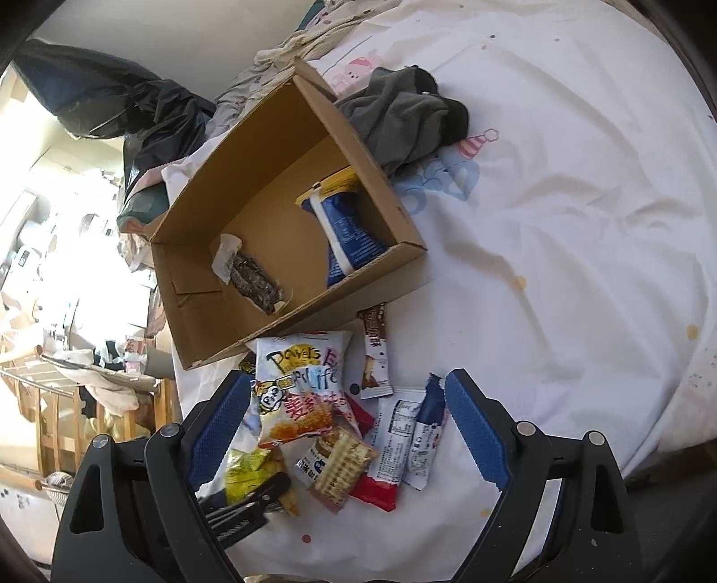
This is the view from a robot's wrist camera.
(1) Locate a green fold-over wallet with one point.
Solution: The camera can't see the green fold-over wallet from here.
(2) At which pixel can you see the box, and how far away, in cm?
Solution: <269, 224>, 31.8 cm
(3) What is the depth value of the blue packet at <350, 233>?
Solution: It's 23.2 cm away.
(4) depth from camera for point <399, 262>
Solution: It's 21.3 cm away.
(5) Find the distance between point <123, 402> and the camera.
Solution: The depth is 103.1 cm.
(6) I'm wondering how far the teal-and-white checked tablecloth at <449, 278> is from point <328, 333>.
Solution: I can't find the teal-and-white checked tablecloth in this picture.
